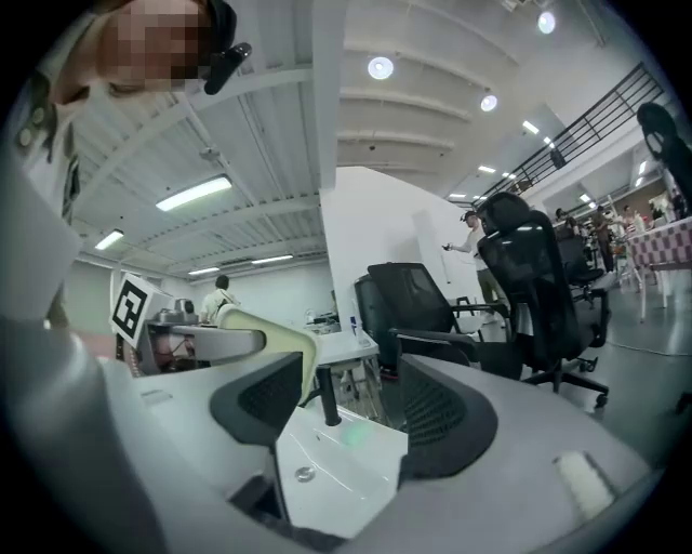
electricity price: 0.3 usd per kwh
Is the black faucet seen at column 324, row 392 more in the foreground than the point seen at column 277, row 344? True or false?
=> false
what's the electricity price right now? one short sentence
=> the electricity price is 0.3 usd per kwh.
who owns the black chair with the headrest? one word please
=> unknown
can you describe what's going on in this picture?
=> it's a wide fisheye view of a big bright indoor space, with a gripper's dark jaws over a white sink in the foreground. there are black office chairs to the right and several people around, including one close by at the top left whose face is blurred out. a railing runs along an upper level on the right.
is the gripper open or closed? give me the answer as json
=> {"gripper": "open"}
